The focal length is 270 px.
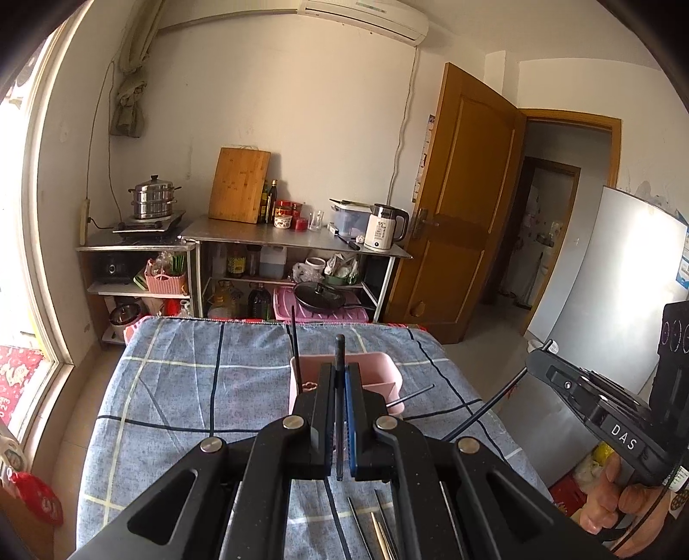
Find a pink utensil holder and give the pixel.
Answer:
(366, 377)

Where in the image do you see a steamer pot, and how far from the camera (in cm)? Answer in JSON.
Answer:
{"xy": [155, 198], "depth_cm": 102.9}

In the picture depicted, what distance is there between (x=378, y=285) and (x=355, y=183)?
68.5 centimetres

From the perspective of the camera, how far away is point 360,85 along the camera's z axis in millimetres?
1275

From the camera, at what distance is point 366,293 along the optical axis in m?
1.71

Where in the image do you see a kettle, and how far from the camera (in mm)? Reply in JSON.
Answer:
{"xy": [383, 226], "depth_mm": 1313}

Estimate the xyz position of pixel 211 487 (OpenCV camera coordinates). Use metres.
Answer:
(-0.034, 0.049, 0.050)

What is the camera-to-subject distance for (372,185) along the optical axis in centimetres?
163.6

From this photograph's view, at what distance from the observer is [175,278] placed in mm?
1116

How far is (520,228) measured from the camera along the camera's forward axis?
2854 mm

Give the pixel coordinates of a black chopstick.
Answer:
(340, 345)

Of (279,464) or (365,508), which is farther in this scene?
(365,508)

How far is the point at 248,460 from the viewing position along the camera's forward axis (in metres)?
0.07

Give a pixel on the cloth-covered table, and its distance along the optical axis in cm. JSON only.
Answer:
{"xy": [194, 388], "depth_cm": 41.1}

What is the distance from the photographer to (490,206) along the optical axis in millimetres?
1533

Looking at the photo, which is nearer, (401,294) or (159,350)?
(159,350)

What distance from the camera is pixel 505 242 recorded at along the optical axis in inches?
111.21

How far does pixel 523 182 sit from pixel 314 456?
3622 millimetres

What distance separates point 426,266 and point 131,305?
1867mm

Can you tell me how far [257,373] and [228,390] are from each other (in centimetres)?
7.7

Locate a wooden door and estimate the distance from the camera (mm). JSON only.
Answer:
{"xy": [465, 207], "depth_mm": 1483}

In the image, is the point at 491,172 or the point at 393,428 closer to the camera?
the point at 393,428

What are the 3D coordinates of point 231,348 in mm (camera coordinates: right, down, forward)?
(-236, 101, 531)
